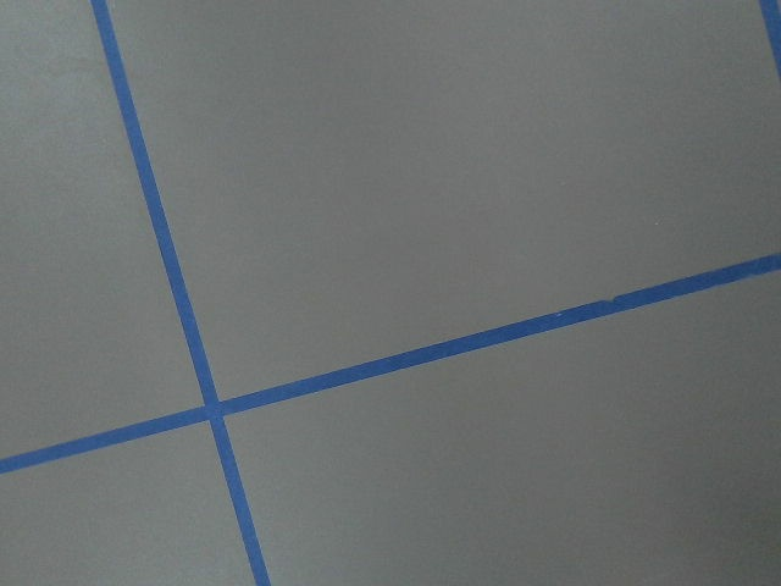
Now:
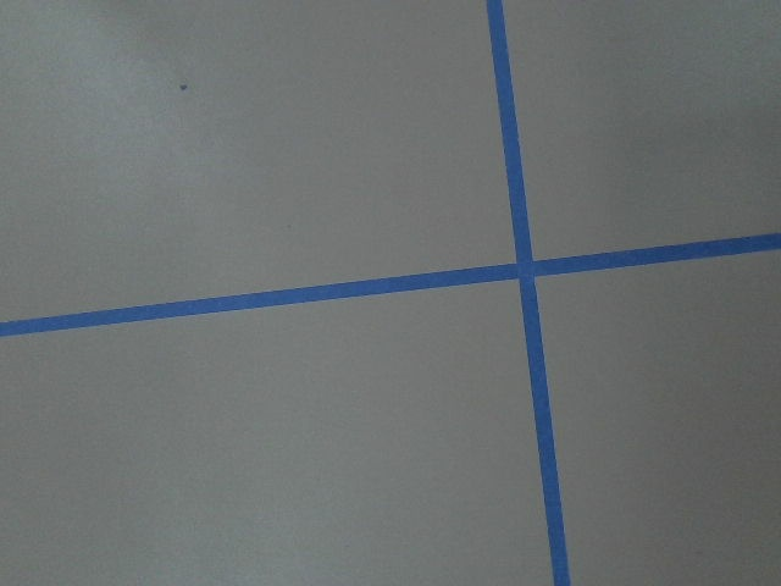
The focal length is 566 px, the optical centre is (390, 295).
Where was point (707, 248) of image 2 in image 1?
[373, 366]
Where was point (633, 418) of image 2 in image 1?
[335, 530]
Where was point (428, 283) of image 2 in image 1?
[134, 433]
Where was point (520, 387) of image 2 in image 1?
[232, 517]
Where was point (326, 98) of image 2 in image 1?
[9, 272]
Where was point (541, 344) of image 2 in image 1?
[244, 475]
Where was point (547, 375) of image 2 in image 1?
[253, 502]
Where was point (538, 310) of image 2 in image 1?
[235, 444]
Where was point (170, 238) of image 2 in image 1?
out of view
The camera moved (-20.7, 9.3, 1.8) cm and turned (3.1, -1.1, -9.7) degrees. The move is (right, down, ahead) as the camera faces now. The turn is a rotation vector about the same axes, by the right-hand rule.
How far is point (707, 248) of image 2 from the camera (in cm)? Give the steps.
Match in image 1: (373, 366)
Lens distortion: small
Without the rotation = (373, 366) rotated by (-3.1, 1.1, 9.7) degrees = (369, 394)
Parallax in x = 369 - 707 = -338 px
Pixels from centre = 369 - 390 = -21 px
Depth = (focal length × move right - pixels from centre × move ahead) / parallax = (566 × (-20.7) - (-21) × 1.8) / (-338) = (-11716.2 - (-37.8)) / (-338) = -11678.4 / (-338) = 34.6 cm
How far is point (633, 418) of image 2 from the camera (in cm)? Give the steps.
Match in image 1: (335, 530)
Lens distortion: small
Without the rotation = (335, 530) rotated by (-3.1, 1.1, 9.7) degrees = (302, 554)
Parallax in x = 302 - 633 = -331 px
Pixels from centre = 302 - 390 = -88 px
Depth = (focal length × move right - pixels from centre × move ahead) / parallax = (566 × (-20.7) - (-88) × 1.8) / (-331) = (-11716.2 - (-158.4)) / (-331) = -11557.8 / (-331) = 34.9 cm
